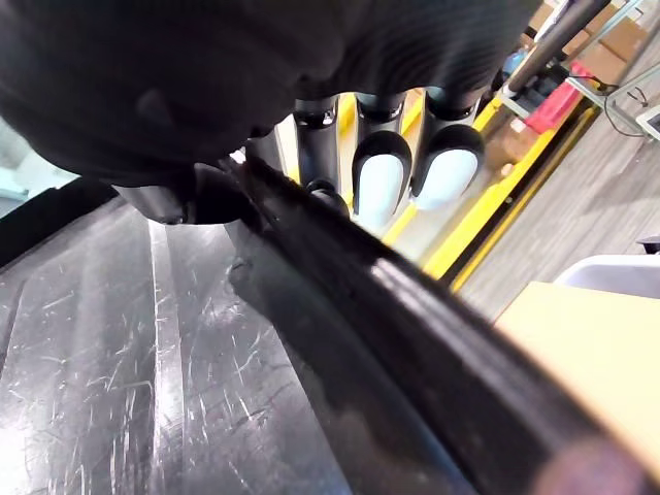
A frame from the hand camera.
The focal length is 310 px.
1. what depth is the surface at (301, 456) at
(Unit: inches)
roughly 4.3 in
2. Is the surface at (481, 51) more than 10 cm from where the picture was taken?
no
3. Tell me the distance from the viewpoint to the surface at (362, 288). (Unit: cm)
roughly 6.7 cm
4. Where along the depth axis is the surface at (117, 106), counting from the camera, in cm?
roughly 4.9 cm
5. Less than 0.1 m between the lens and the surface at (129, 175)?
yes
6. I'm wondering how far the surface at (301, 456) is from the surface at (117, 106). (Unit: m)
roughly 0.113 m
